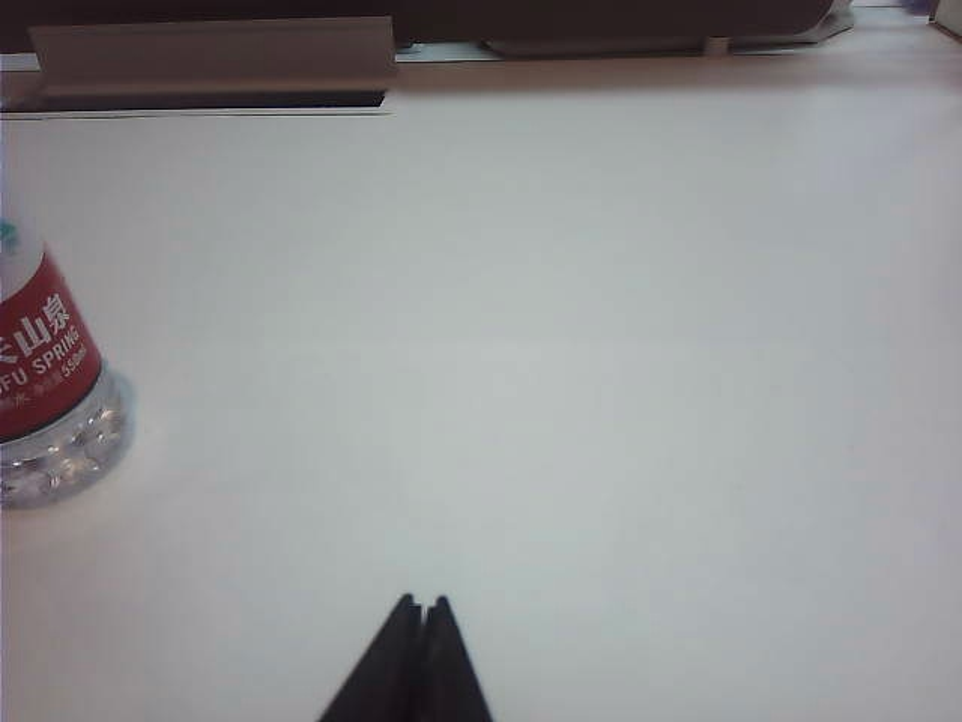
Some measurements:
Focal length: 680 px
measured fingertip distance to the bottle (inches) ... 8.3
